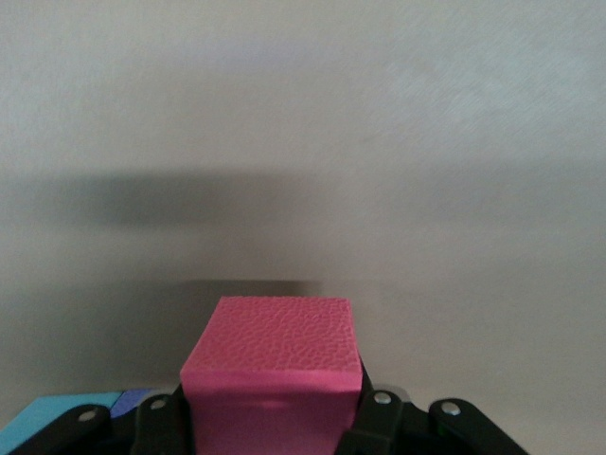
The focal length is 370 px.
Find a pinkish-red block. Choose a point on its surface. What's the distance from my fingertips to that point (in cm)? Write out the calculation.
Where the fingertips would meet: pixel (281, 362), depth ≈ 16.4 cm
Pinkish-red block: pixel (272, 370), depth ≈ 10.9 cm
Ahead = object depth - fingertip depth = 10.9 - 16.4 = -5.5 cm
Right of the fingertips ≈ 0.1 cm
Down from the fingertips ≈ -1.8 cm
Distance = √(ahead² + right² + down²) = √((-5.5)² + 0.1² + (-1.8)²) = 5.8 cm
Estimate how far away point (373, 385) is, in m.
0.223
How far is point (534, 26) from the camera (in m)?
0.174
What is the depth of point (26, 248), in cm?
21.5
